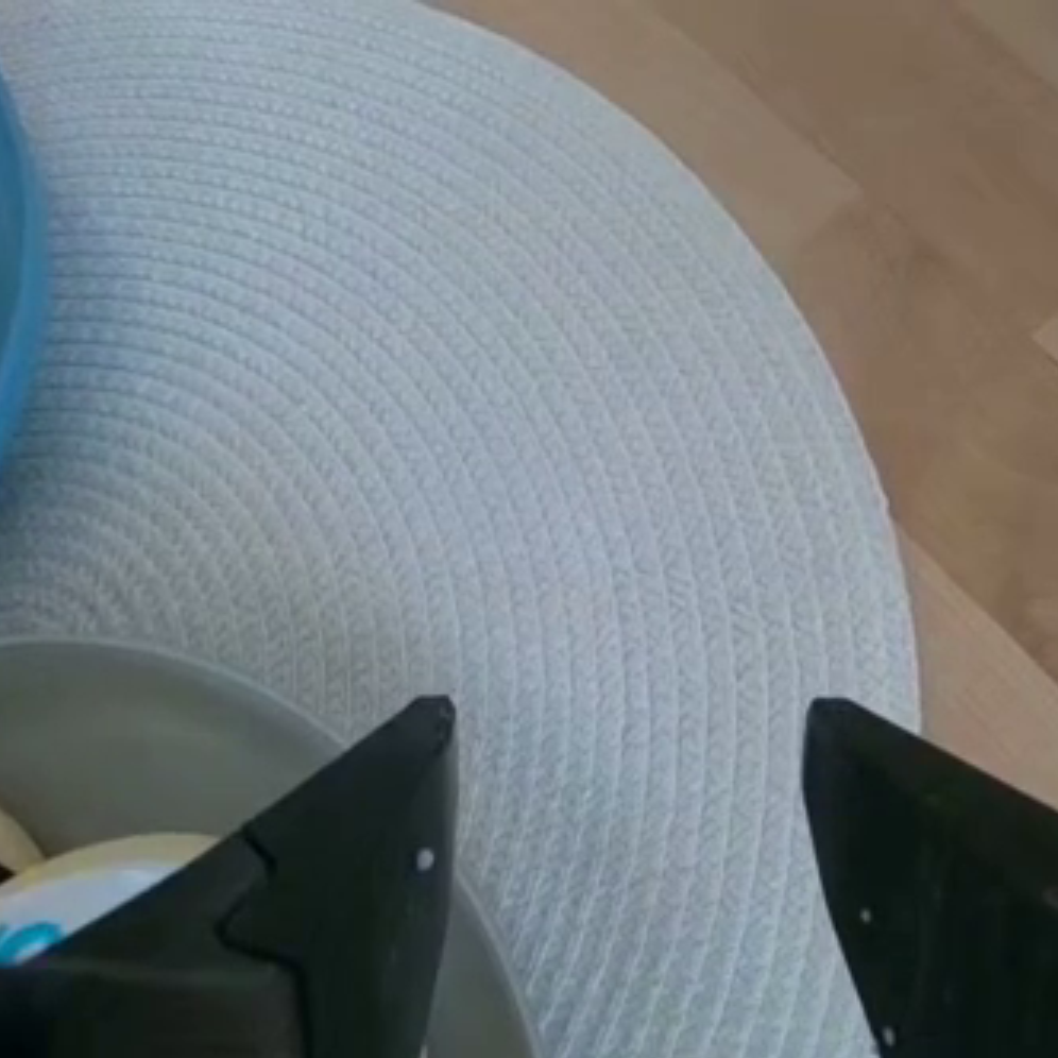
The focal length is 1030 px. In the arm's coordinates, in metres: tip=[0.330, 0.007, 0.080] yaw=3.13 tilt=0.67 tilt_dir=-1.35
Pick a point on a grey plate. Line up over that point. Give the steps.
Grey plate: pixel (113, 718)
Where the gripper would land: (697, 808)
Gap right in the image ≈ -0.112 m
Gap up in the image ≈ 0.016 m
Image right, in the arm's axes = (cos(yaw), sin(yaw)) = (cos(3.13), sin(3.13)) = (-1.000, 0.012)
Image up, in the arm's axes = (-sin(yaw), cos(yaw)) = (-0.012, -1.000)
Move = gap right × image right + gap up × image up = -0.112 × (-1.000, 0.012) + 0.016 × (-0.012, -1.000) = (0.112, -0.017) m
Target = tip + move = (0.330, 0.007) + (0.112, -0.017) = (0.442, -0.010) m
Distance to move = √(0.112² + (-0.017)²) = 0.113 m
Lined up already (within 0.02 m)? 0.113 ≥ 0.02, so no
